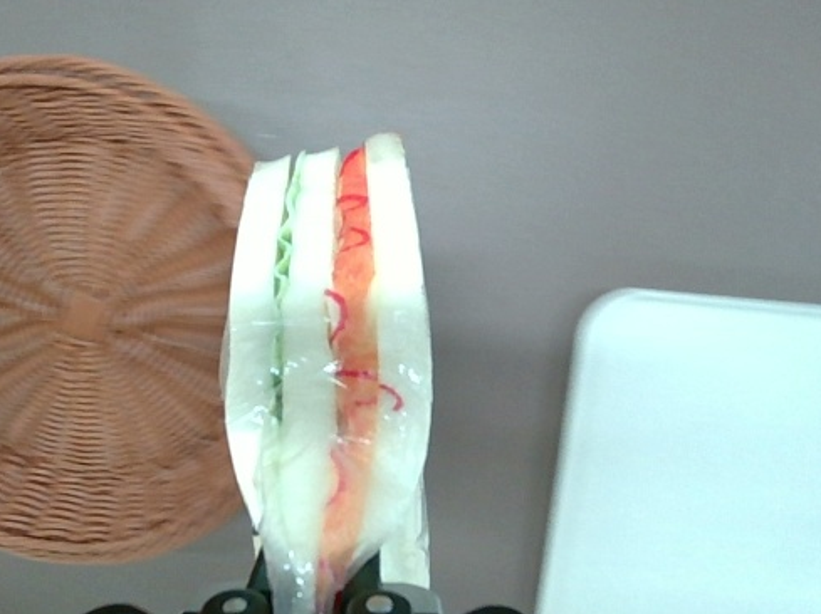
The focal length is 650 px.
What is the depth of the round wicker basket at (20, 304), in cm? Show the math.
Real size ≈ 28.9 cm
Edges: (29, 556), (46, 58)
Apparent size = sqrt((46 - 29)^2 + (556 - 58)^2) = 498 px
Depth = focal length * real size / apparent size = 650 * 28.9 / 498 = 37.7 cm
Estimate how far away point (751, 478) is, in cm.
43.7
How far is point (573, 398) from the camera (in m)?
0.426
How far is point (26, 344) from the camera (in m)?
0.413
